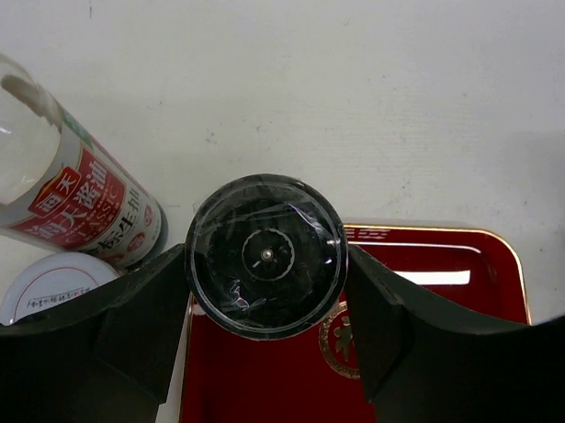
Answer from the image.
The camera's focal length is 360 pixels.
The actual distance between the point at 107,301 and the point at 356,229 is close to 22.1 centimeters.
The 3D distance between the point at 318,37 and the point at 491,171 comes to 20.2 centimeters.
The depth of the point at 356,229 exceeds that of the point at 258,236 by 14.7 centimeters.
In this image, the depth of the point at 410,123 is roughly 32.1 centimeters.
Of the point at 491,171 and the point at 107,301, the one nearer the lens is the point at 107,301.
